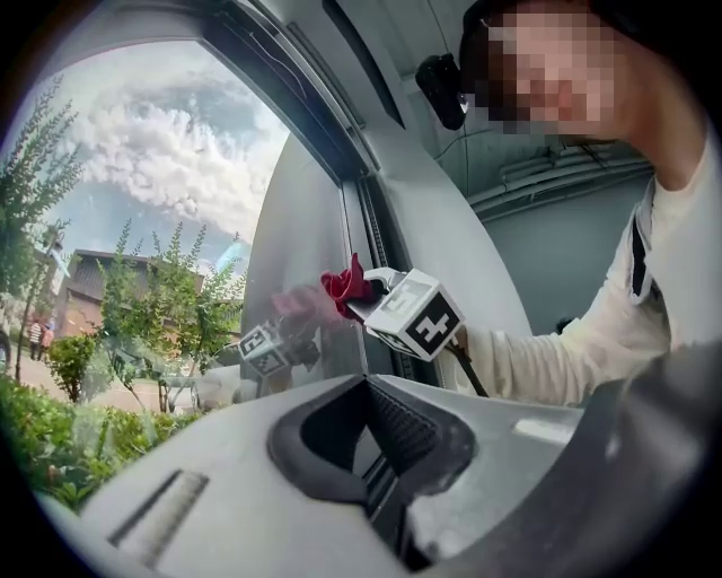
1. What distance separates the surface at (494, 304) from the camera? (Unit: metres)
From where the picture was taken, the surface at (494, 304) is about 0.336 metres away.
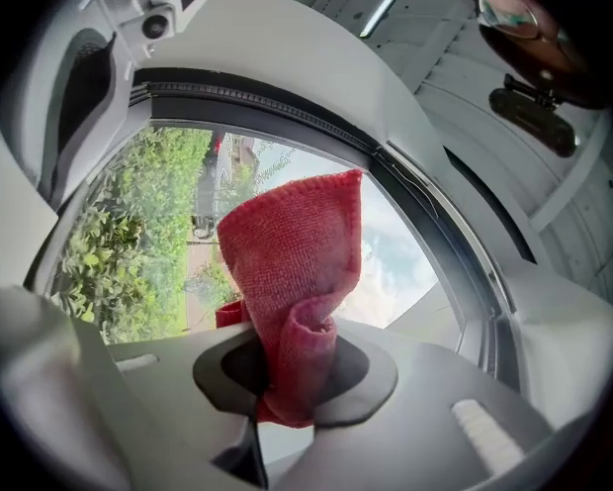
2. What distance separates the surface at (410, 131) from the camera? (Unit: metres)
From where the picture was taken, the surface at (410, 131) is about 0.482 metres away.
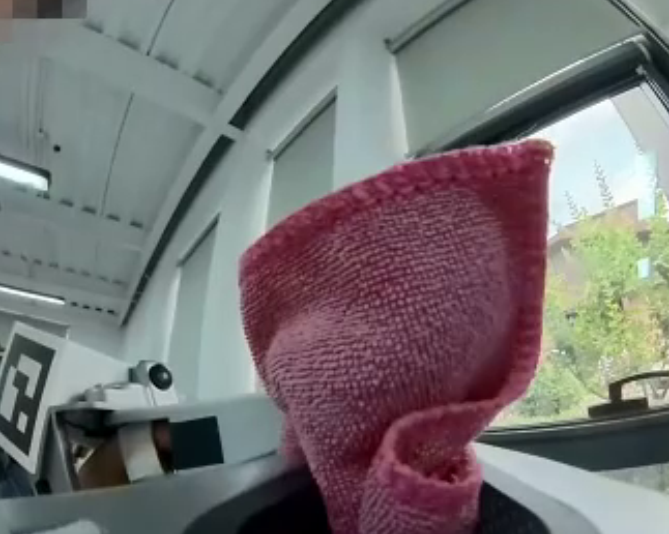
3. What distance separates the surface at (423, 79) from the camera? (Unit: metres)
From where the picture was taken, the surface at (423, 79) is about 1.019 metres away.
